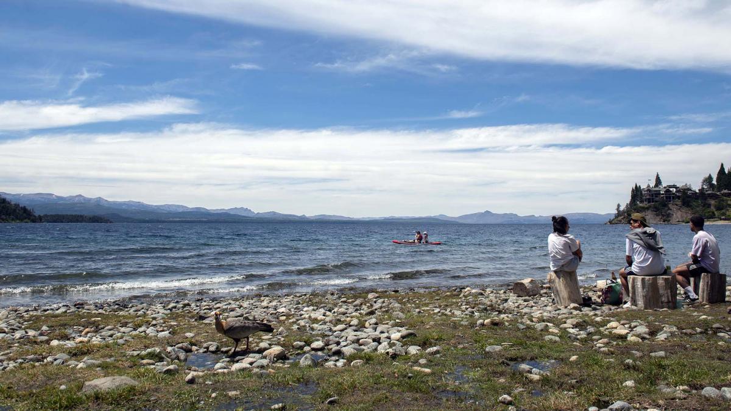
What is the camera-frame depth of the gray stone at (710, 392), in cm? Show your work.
Edge pixels: (700, 392), (721, 393)
Actual span across the view ≈ 26.2 cm
Apparent span = √((721 - 700)² + (393 - 392)²) = 21 px
Focal length ≈ 490 px
Distance from the camera = focal length · actual span / apparent span = 490 · 26.2 / 21 = 611.3 cm
